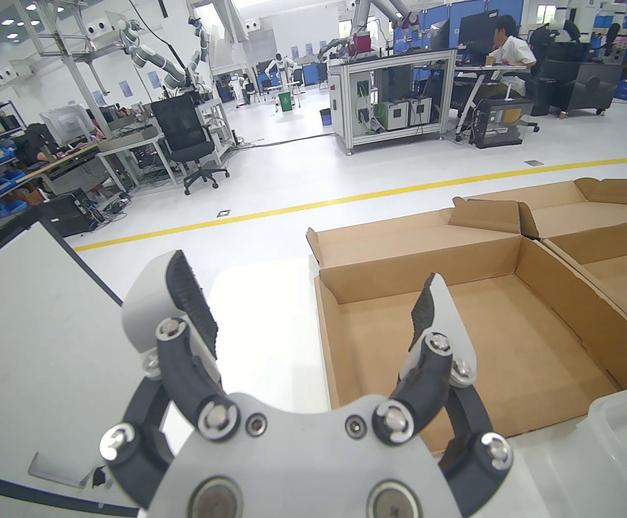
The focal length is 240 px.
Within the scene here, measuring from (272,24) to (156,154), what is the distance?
435.0cm

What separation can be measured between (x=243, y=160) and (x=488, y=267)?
11.962ft

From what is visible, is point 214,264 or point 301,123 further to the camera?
point 301,123

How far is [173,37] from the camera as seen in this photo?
387.8cm

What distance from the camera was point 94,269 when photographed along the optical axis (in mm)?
1960

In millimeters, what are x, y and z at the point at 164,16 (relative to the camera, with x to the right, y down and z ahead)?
(-2492, -4355, 3734)

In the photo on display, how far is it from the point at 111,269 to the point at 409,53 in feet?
11.713

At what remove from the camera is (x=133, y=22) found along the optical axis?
2.507m

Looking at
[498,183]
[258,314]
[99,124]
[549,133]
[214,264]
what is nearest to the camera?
[258,314]

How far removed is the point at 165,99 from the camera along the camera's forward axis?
8.445 ft

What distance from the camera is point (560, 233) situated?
12.53 inches

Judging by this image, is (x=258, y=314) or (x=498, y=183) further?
(x=498, y=183)

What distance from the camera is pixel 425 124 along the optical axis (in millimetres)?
2811

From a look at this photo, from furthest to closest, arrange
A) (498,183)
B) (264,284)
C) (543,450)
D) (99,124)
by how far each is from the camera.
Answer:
(99,124) > (498,183) > (264,284) > (543,450)

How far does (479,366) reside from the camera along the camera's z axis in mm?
266

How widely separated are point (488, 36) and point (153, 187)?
4.332 metres

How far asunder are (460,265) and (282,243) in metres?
1.459

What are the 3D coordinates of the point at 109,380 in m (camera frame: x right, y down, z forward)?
(-0.396, 0.239, 0.449)

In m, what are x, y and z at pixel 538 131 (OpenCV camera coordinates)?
(2.788, -1.568, 2.555)

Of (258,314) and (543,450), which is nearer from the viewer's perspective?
(543,450)

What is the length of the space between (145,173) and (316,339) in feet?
14.937

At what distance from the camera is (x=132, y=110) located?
3.546 m

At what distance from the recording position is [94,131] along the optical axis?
3.197 meters
